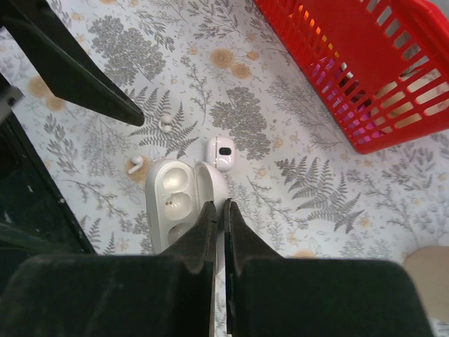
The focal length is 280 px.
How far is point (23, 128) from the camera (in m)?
0.427
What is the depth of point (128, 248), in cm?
39.7
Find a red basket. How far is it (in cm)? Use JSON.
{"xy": [353, 47], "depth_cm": 33.5}
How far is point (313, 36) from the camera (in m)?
0.400
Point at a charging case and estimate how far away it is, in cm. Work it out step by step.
Location: (178, 189)
Edge pixels: (146, 208), (228, 197)
Apparent size = √((228 − 146)² + (208 − 197)²) = 83 px
True size ≈ 4.6 cm
Distance = focal length × true size ÷ apparent size = 280 × 4.6 ÷ 83 = 15.5 cm
